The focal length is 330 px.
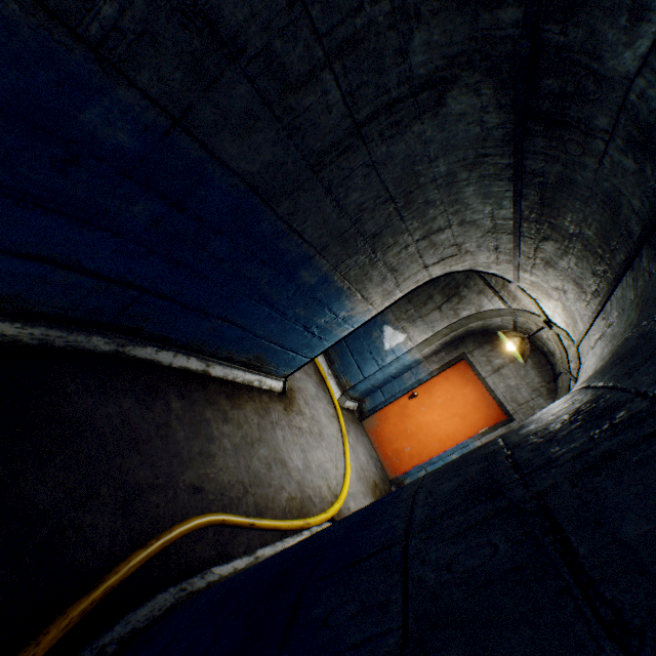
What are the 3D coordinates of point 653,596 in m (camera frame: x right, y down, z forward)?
(0.44, 0.37, 0.45)

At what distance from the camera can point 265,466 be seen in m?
3.09

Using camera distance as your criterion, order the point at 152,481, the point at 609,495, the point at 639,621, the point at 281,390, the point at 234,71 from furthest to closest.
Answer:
1. the point at 281,390
2. the point at 152,481
3. the point at 234,71
4. the point at 609,495
5. the point at 639,621

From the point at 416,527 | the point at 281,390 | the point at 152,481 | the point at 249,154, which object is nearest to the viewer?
the point at 416,527

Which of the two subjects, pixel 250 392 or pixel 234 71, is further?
pixel 250 392

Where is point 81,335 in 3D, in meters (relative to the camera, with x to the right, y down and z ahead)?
(-1.62, 0.05, 2.15)

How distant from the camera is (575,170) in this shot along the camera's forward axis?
179cm

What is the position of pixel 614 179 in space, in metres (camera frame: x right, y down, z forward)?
(1.39, -0.72, 1.59)

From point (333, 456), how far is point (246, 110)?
394 centimetres

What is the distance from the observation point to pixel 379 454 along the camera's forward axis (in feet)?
18.5

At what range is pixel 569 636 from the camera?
47 centimetres

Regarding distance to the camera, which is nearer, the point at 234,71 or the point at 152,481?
the point at 234,71

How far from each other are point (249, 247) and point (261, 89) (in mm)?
956

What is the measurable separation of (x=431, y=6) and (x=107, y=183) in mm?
1575

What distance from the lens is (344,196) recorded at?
2229 millimetres

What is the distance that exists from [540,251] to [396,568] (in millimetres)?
2800

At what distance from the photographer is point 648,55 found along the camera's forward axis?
44.8 inches

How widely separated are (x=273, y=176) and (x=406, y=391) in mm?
4608

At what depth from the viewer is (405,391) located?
18.7ft

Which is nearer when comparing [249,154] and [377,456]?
[249,154]

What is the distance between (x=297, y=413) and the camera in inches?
166

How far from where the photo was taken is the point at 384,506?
3.88 ft

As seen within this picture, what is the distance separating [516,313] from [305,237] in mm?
3322
